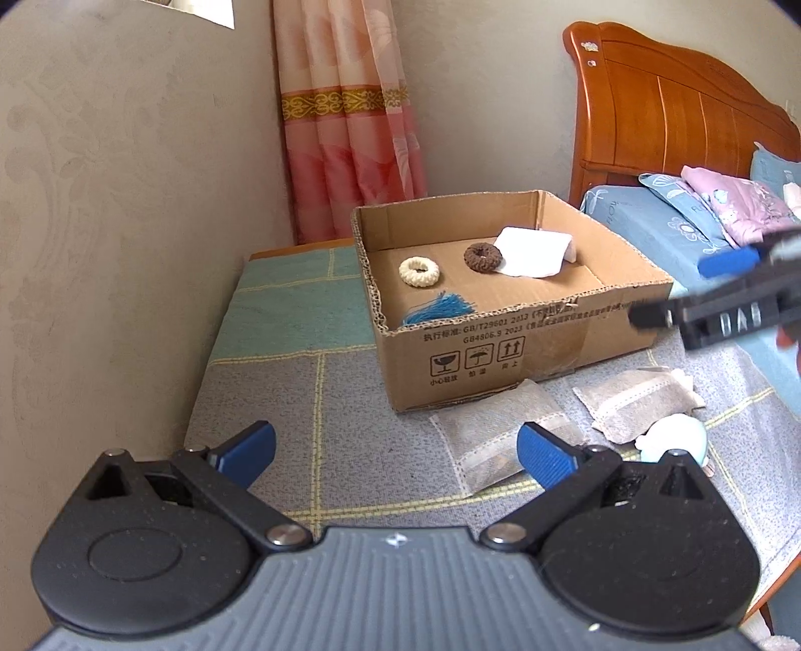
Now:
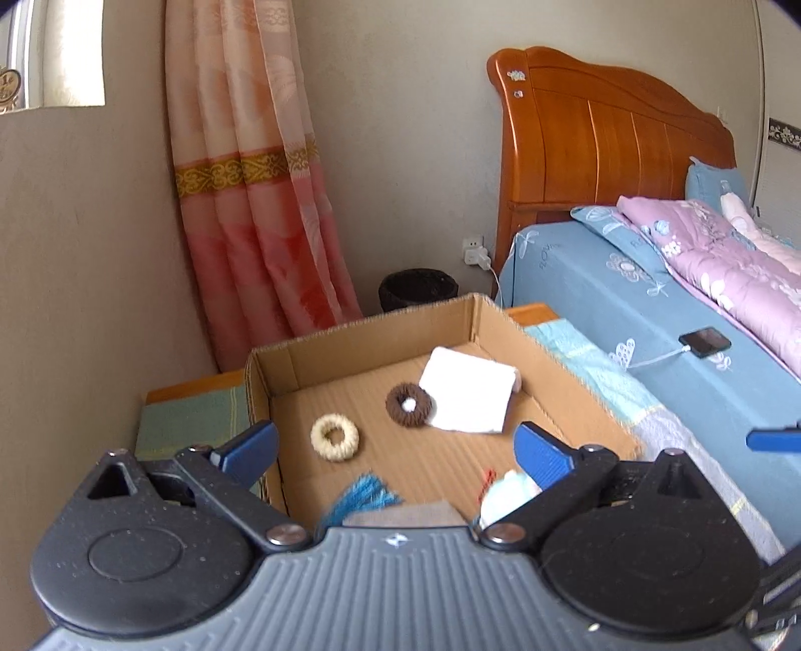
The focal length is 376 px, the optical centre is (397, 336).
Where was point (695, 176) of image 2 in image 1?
[759, 161]
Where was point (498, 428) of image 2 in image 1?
[555, 273]
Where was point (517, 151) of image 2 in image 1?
[590, 115]
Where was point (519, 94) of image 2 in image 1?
[593, 63]
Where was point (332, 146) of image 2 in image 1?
[420, 97]
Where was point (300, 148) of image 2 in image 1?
[394, 89]
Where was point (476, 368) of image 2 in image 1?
[539, 236]
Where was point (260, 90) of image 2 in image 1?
[361, 37]
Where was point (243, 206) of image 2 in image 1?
[342, 131]
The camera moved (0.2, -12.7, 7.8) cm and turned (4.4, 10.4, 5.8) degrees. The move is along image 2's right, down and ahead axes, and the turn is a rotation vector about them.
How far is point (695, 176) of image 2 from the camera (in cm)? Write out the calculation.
In image 1: (759, 161)
Lens distortion: too large to triangulate
Estimated depth ≈ 115.1 cm
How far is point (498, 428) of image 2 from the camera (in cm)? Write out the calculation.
In image 1: (555, 273)
Lens distortion: too large to triangulate
Estimated depth ≈ 29.8 cm
